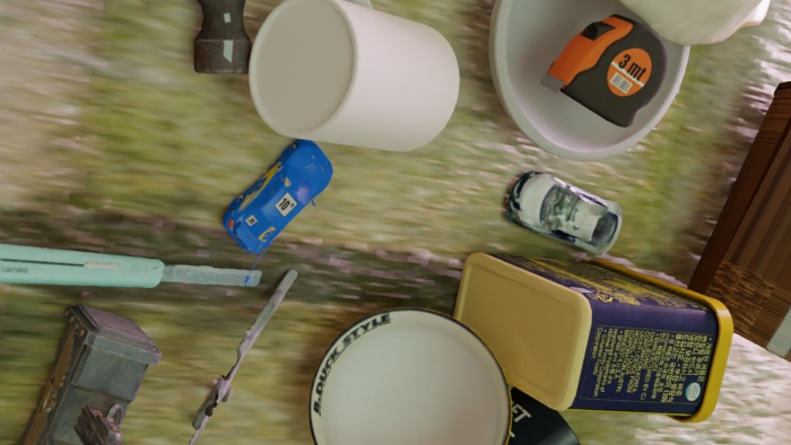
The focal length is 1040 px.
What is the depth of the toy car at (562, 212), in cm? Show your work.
Edges: (508, 189), (618, 234)
Physical span ~ 7.8 cm
Span in pixels = sqrt((618 - 508)**2 + (234 - 189)**2) = 119 px
Depth = focal length * physical span / span in pixels = 1040 * 7.8 / 119 = 68.2 cm
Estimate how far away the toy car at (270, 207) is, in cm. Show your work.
Edges: (321, 148), (236, 242)
Physical span ~ 7.1 cm
Span in pixels = sqrt((321 - 236)**2 + (242 - 148)**2) = 127 px
Depth = focal length * physical span / span in pixels = 1040 * 7.1 / 127 = 58.1 cm
